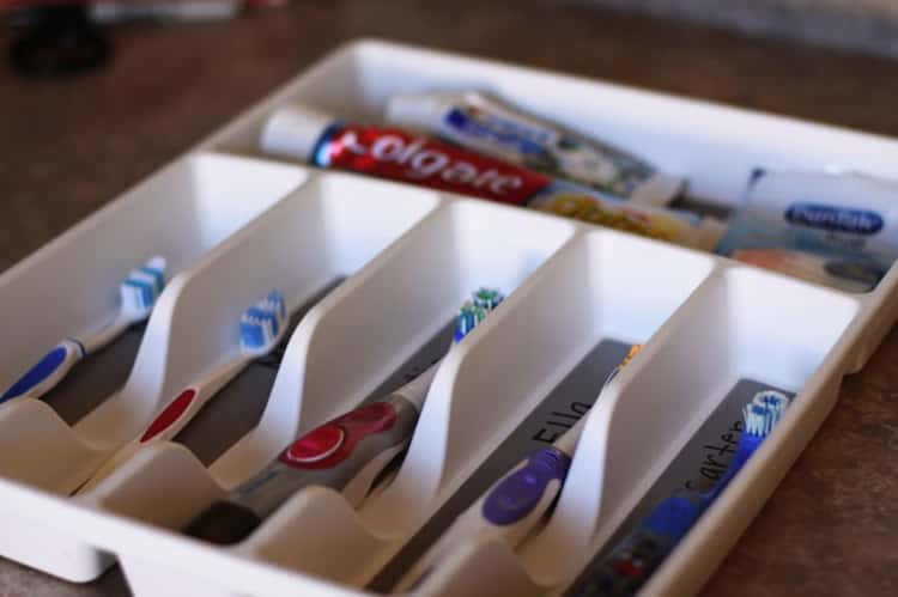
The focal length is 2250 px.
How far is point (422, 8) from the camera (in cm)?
127.8
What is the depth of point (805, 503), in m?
0.842
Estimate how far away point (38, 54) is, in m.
1.203
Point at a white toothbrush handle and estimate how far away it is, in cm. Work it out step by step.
Location: (169, 420)
Endpoints: (78, 493), (247, 359)
Size in pixels = √((247 - 78)² + (493 - 359)²) = 216 px
Actual size ≈ 8.6 cm
Distance from the camera = focal length · actual size / size in pixels = 2250 · 8.6 / 216 = 89.6 cm
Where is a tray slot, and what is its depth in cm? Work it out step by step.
Location: (505, 389)
Endpoints: (301, 568), (663, 245)
Size in pixels = √((663 - 301)² + (568 - 245)²) = 485 px
Actual size ≈ 19.3 cm
Distance from the camera = focal length · actual size / size in pixels = 2250 · 19.3 / 485 = 89.5 cm
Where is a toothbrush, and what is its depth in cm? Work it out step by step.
Location: (334, 449)
Endpoints: (212, 542), (502, 298)
Size in pixels = √((502 - 212)² + (542 - 298)²) = 379 px
Actual size ≈ 14.2 cm
Distance from the camera = focal length · actual size / size in pixels = 2250 · 14.2 / 379 = 84.3 cm
